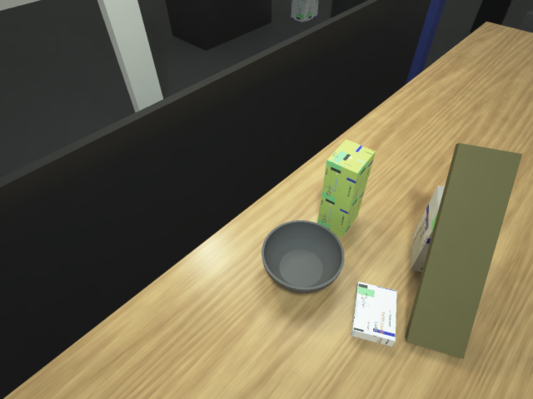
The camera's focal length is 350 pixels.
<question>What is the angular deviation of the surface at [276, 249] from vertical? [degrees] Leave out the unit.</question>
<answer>37</answer>
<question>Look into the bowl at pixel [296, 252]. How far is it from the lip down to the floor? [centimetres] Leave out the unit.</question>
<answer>4.1</answer>
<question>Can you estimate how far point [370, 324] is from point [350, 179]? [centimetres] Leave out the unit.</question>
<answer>18.9</answer>
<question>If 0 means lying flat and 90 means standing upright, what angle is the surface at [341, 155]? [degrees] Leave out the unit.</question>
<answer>0</answer>
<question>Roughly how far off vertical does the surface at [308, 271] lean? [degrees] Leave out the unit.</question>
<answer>90</answer>
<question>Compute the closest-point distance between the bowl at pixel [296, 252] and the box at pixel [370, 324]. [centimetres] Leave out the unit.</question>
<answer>3.0</answer>
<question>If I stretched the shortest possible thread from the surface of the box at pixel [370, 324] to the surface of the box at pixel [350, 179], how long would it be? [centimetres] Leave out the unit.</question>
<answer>8.9</answer>
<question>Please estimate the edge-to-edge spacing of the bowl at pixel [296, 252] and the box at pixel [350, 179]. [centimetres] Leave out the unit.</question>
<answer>2.9</answer>
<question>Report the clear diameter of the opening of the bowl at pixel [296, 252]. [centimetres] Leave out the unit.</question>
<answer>10.9</answer>
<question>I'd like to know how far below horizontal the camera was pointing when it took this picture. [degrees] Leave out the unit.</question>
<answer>47</answer>
